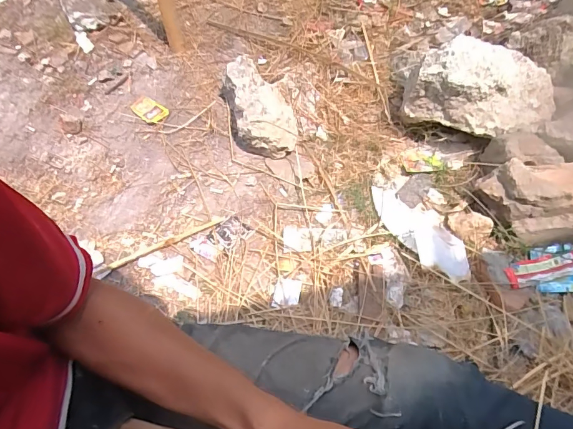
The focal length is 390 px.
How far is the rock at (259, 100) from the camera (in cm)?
105.5
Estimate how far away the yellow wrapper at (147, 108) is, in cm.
110.6
